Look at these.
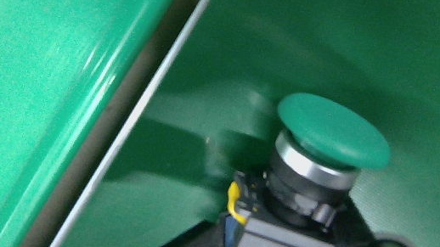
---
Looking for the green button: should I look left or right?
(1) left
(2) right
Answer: (2)
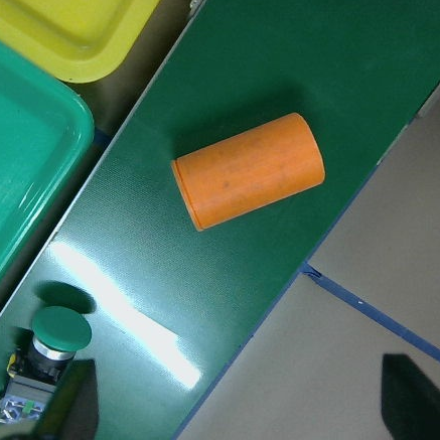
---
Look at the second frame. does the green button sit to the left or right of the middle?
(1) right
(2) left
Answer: (2)
